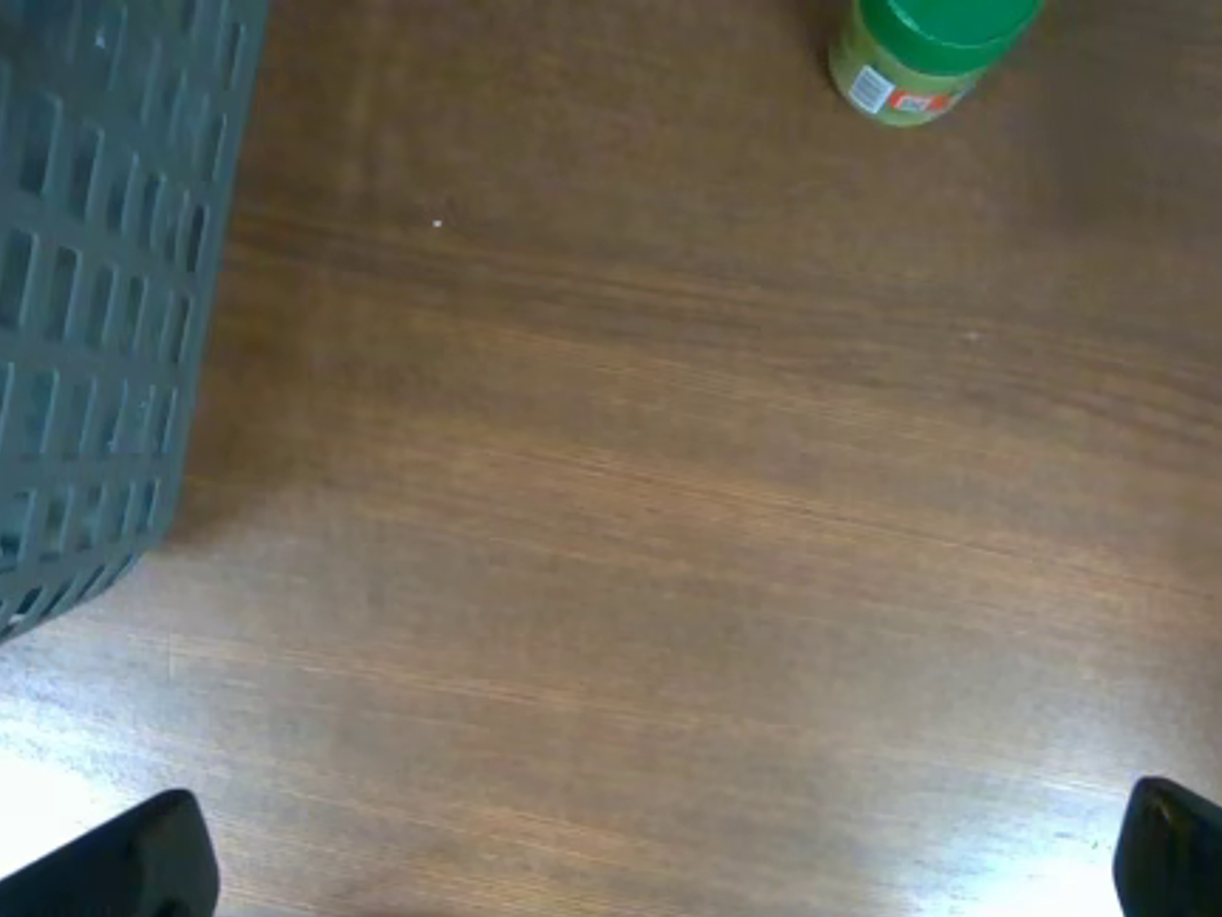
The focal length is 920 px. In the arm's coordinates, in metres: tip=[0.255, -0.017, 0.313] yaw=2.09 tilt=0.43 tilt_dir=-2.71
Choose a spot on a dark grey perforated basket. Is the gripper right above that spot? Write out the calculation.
Dark grey perforated basket: pixel (1, 131)
Where the gripper would land: (641, 567)
Error right in the image ≈ -0.163 m
Error up in the image ≈ 0.123 m
Image right, in the arm's axes = (cos(yaw), sin(yaw)) = (cos(2.09), sin(2.09)) = (-0.496, 0.868)
Image up, in the arm's axes = (-sin(yaw), cos(yaw)) = (-0.868, -0.496)
Move = error right × image right + error up × image up = -0.163 × (-0.496, 0.868) + 0.123 × (-0.868, -0.496) = (-0.026, -0.202) m
Goal = tip + move = (0.255, -0.017) + (-0.026, -0.202) = (0.229, -0.219) m
Length of the move = √((-0.026)² + (-0.202)²) = 0.204 m
Lined up (within 0.02 m)? 0.204 ≥ 0.02, so no
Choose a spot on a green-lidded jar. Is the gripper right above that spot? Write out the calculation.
Green-lidded jar: pixel (917, 46)
Where the gripper would land: (641, 567)
Error right in the image ≈ 0.100 m
Error up in the image ≈ 0.204 m
Image right, in the arm's axes = (cos(yaw), sin(yaw)) = (cos(2.09), sin(2.09)) = (-0.496, 0.868)
Image up, in the arm's axes = (-sin(yaw), cos(yaw)) = (-0.868, -0.496)
Move = error right × image right + error up × image up = 0.100 × (-0.496, 0.868) + 0.204 × (-0.868, -0.496) = (-0.227, -0.014) m
Goal = tip + move = (0.255, -0.017) + (-0.227, -0.014) = (0.028, -0.031) m
Length of the move = √((-0.227)² + (-0.014)²) = 0.227 m
Lined up (within 0.02 m)? 0.227 ≥ 0.02, so no
